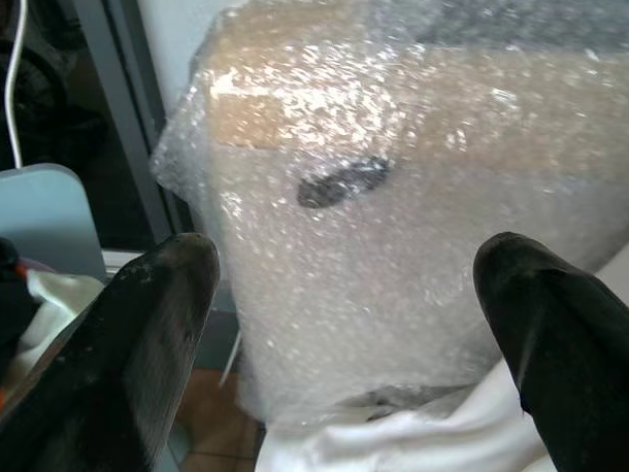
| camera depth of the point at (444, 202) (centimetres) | 21.6 |
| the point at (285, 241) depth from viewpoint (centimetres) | 25.5 |
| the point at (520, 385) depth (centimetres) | 8.3 |
